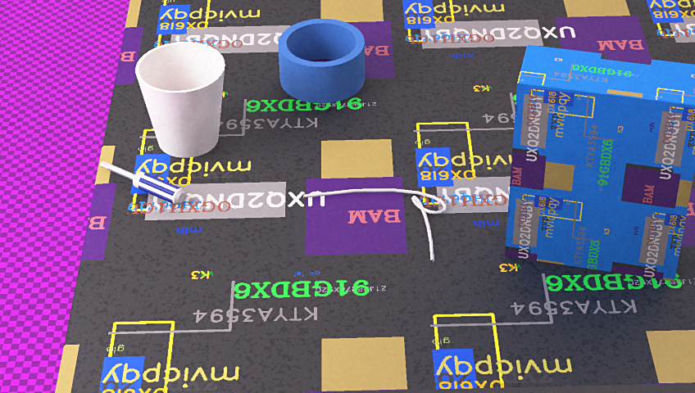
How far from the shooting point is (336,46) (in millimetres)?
1581

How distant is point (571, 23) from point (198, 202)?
0.516 m

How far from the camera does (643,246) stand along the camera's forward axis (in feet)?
4.227

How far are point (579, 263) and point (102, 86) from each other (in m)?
1.613

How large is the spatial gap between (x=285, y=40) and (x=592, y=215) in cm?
43.1

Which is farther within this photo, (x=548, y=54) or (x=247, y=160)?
(x=247, y=160)

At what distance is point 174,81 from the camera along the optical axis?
4.852 ft

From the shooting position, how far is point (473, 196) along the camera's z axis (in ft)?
4.611

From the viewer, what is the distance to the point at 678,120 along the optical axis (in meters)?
1.193

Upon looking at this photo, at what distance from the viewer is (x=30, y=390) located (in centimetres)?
214.2

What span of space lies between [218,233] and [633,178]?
15.79 inches

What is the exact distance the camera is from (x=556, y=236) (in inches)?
51.40

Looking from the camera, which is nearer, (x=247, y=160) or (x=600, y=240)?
(x=600, y=240)

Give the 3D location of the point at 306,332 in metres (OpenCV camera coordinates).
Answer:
(-0.036, 0.121, 1.265)

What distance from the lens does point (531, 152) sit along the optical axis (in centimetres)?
125.2

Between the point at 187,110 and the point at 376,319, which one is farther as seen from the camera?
the point at 187,110

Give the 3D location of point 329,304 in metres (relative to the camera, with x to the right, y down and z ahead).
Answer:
(-0.016, 0.099, 1.292)
